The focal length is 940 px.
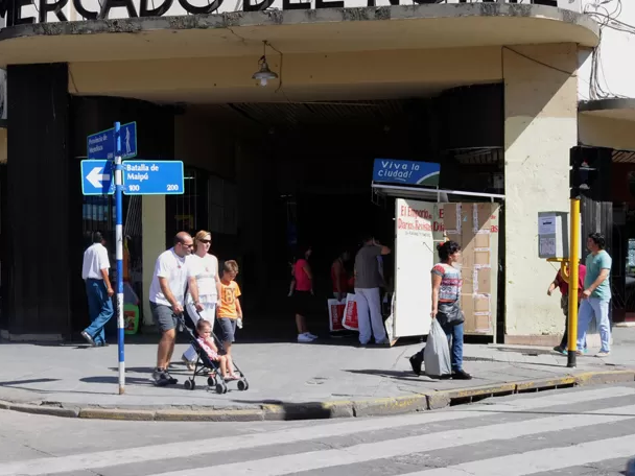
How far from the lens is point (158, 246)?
1640 cm

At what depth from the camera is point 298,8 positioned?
43.8 ft

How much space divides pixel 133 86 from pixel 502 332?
23.6 feet

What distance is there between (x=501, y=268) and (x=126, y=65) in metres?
6.92

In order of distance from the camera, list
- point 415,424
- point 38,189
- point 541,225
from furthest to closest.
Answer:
point 38,189, point 541,225, point 415,424

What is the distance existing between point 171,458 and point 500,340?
852 cm

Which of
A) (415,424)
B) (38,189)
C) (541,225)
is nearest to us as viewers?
(415,424)

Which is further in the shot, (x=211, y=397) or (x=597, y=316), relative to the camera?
(x=597, y=316)

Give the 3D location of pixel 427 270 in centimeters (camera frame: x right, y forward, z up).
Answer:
(171, 1472, -51)

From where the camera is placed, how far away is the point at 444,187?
1565 cm

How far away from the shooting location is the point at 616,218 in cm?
1808

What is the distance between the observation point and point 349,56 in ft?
48.9

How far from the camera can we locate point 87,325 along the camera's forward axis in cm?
1560

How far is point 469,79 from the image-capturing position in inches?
582

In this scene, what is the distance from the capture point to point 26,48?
14448 millimetres

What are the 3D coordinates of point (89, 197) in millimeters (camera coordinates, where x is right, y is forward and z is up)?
(-3847, 15689, 678)

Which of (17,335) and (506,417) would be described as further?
(17,335)

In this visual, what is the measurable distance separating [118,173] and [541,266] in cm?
738

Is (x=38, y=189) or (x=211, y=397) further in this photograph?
(x=38, y=189)

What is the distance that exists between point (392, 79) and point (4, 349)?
7.42 meters

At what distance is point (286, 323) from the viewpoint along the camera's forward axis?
64.5 ft

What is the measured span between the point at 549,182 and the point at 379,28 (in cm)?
366

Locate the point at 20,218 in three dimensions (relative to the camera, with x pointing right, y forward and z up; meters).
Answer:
(-4.99, 15.58, 0.32)
